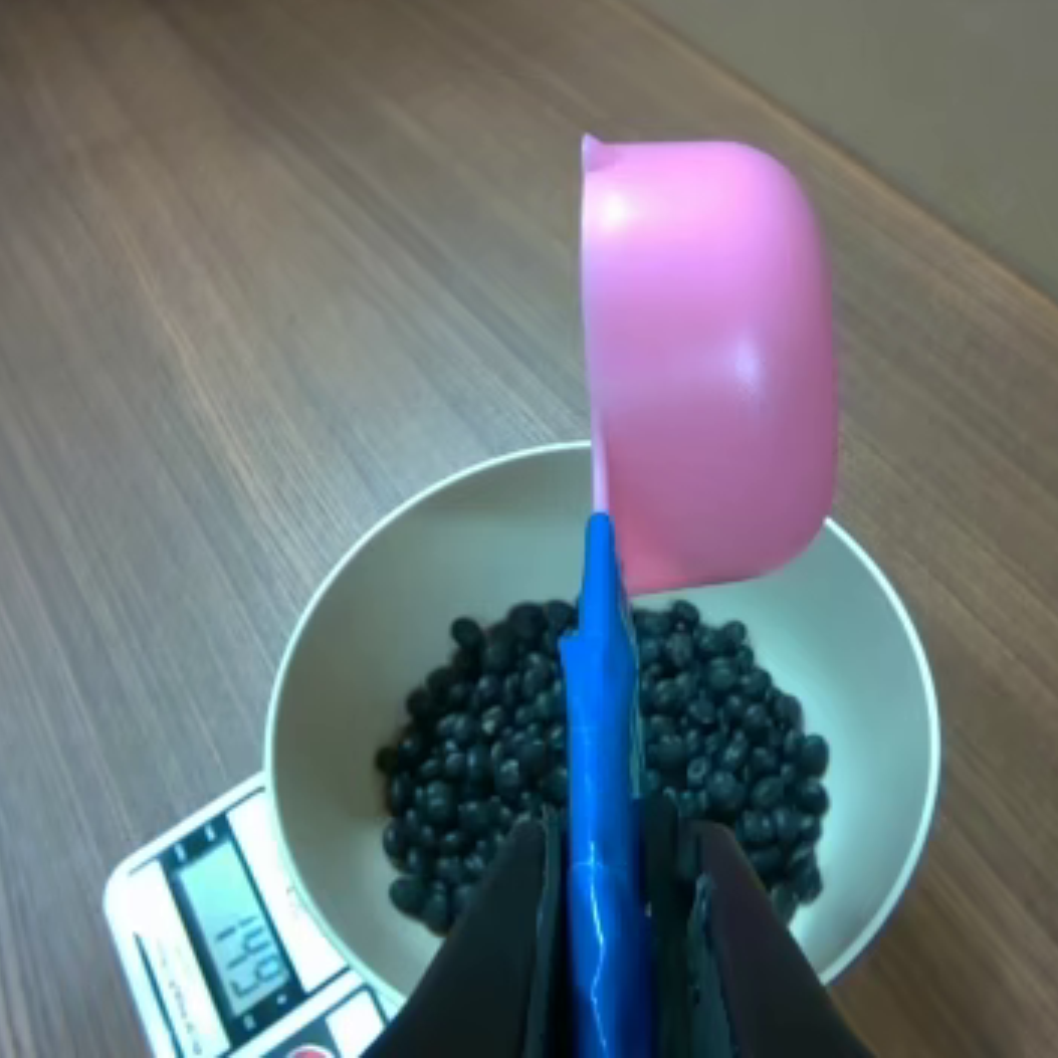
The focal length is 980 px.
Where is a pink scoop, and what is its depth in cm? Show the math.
Position in the image: (703, 260)
Endpoints: (589, 366), (829, 351)
Size in pixels = √((829 − 589)² + (366 − 351)²) = 240 px
Physical size ≈ 3.1 cm
Depth = focal length × physical size ÷ size in pixels = 980 × 3.1 ÷ 240 = 12.7 cm
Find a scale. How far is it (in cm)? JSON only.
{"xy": [248, 993], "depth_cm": 28.4}
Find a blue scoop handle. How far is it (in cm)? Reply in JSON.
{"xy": [616, 887], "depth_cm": 7.8}
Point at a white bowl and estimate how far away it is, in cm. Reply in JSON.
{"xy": [474, 550], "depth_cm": 30.5}
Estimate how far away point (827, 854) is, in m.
0.274
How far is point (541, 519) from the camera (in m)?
0.308
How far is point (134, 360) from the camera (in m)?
0.470
